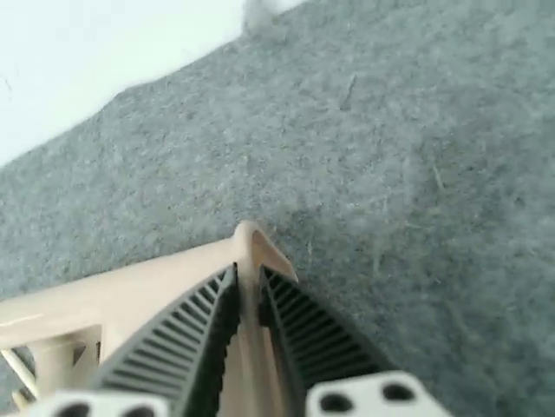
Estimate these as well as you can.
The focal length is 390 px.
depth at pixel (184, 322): 0.100 m
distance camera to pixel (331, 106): 0.228 m
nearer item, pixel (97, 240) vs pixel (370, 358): pixel (370, 358)
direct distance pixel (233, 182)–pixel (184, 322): 0.141 m
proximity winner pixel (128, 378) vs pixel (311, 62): pixel (128, 378)
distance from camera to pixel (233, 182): 0.233 m
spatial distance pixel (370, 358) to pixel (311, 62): 0.200 m
